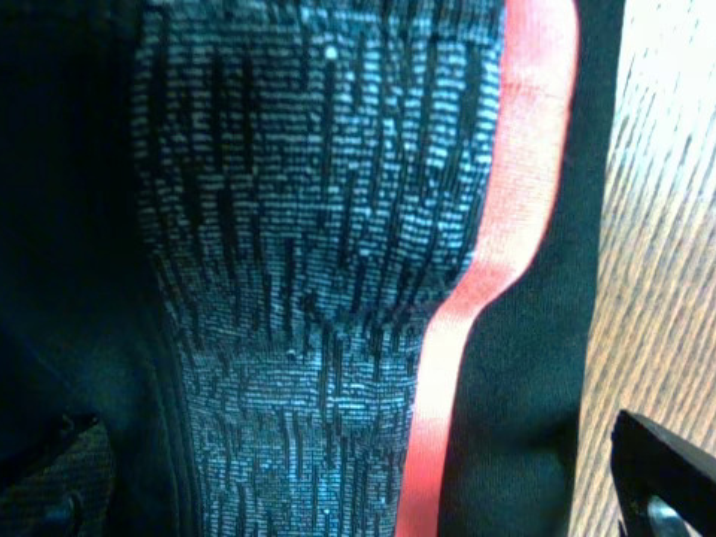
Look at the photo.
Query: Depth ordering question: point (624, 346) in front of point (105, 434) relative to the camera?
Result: No
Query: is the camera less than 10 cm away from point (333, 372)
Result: Yes
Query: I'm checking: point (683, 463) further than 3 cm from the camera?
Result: Yes
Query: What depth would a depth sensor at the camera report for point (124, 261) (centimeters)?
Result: Measured from the camera, point (124, 261) is 7.6 cm away.
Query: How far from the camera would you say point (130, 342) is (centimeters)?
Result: From the lens, point (130, 342) is about 8.2 cm away.
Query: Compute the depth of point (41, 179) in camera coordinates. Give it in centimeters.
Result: In this image, the depth of point (41, 179) is roughly 7.4 cm.
